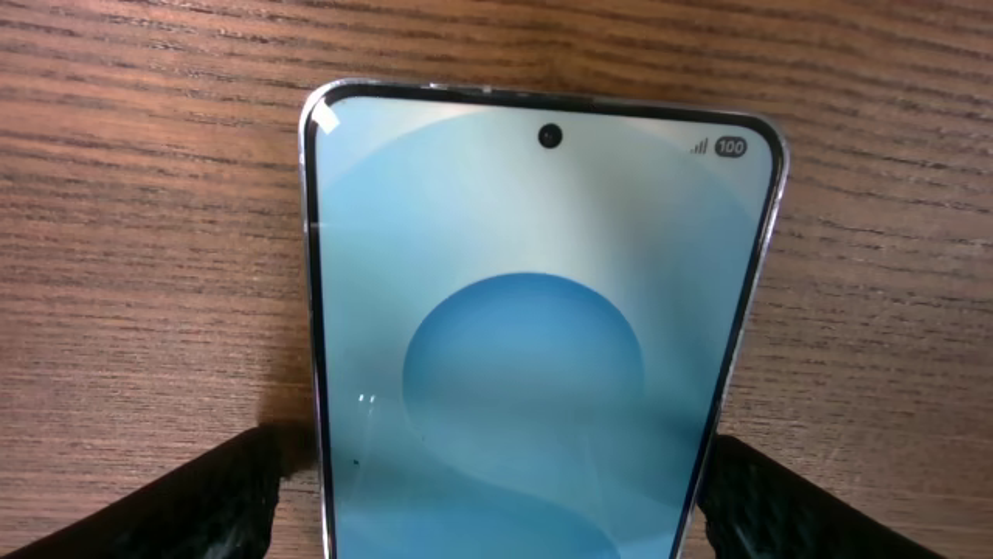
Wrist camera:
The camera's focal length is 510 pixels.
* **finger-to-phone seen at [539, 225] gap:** 5 centimetres
